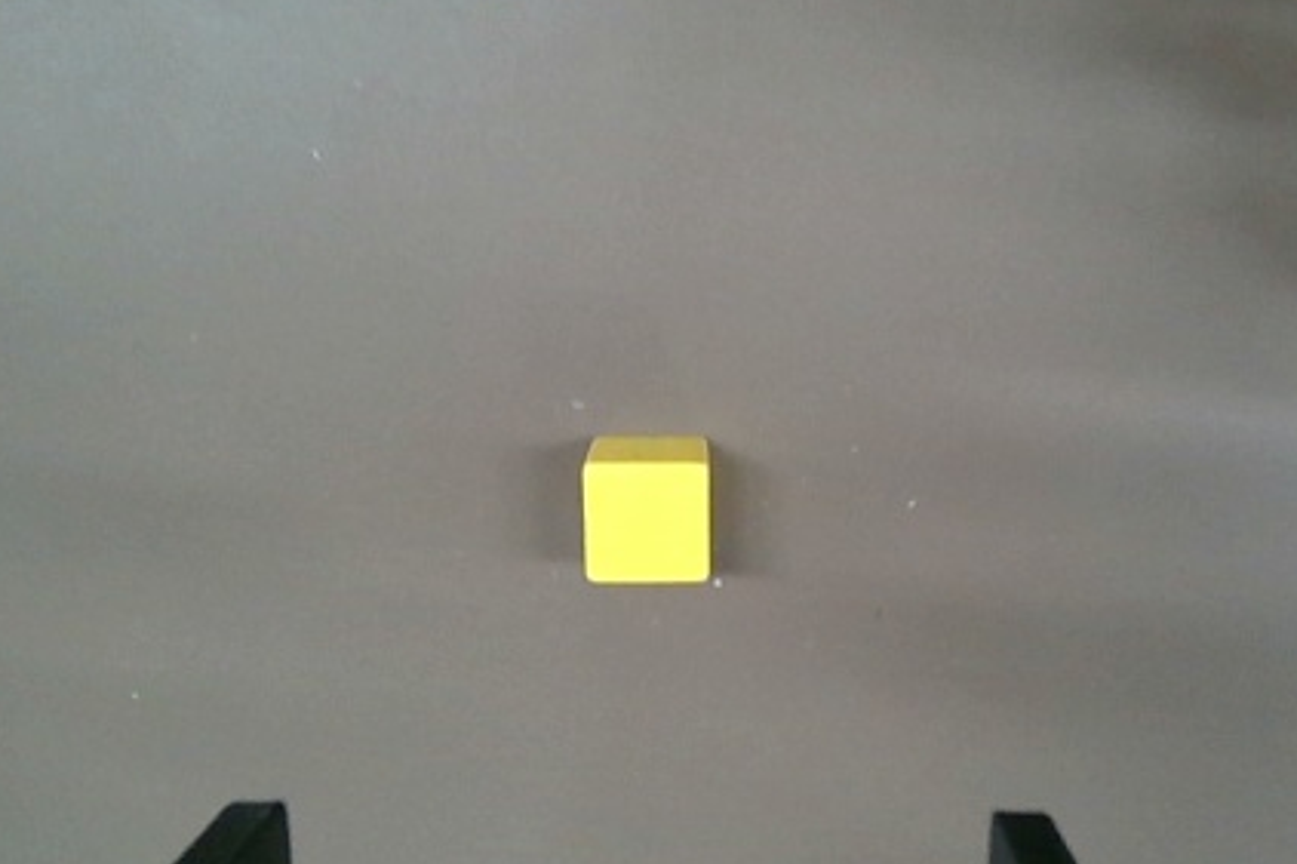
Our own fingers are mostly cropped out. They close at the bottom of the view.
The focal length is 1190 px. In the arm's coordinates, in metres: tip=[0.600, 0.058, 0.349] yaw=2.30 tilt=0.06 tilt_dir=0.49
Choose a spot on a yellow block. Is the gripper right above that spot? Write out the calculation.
Yellow block: pixel (646, 515)
Spot straight below the gripper: (707, 406)
Error right in the picture ≈ -0.024 m
Error up in the picture ≈ -0.035 m
Picture right, in the arm's axes = (cos(yaw), sin(yaw)) = (cos(2.30), sin(2.30)) = (-0.666, 0.746)
Picture up, in the arm's axes = (-sin(yaw), cos(yaw)) = (-0.746, -0.666)
Move = error right × picture right + error up × picture up = -0.024 × (-0.666, 0.746) + (-0.035) × (-0.746, -0.666) = (0.042, 0.005) m
Target = tip + move = (0.600, 0.058) + (0.042, 0.005) = (0.642, 0.063) m
Distance to move = √(0.042² + 0.005²) = 0.042 m
Lined up (within 0.02 m)? 0.042 ≥ 0.02, so no
